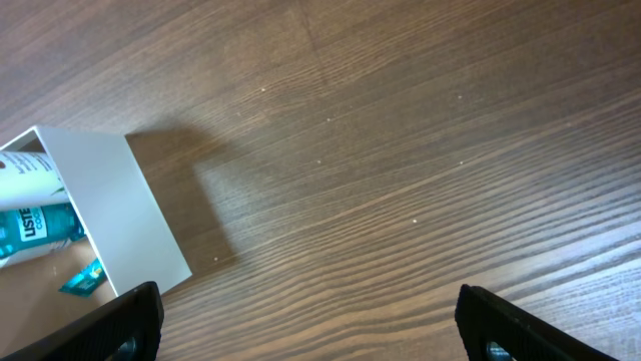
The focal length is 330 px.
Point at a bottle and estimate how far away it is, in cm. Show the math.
Location: (32, 187)
Edges: (34, 152), (34, 206)
Size in the image = 206 - 152 = 54 px
Actual size ≈ 4.8 cm
Distance = focal length * actual size / size in the image = 330 * 4.8 / 54 = 29.3 cm
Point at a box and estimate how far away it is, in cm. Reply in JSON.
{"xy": [132, 242], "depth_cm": 31.6}
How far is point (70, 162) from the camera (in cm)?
29.5
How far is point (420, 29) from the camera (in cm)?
31.9
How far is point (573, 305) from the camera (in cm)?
30.8
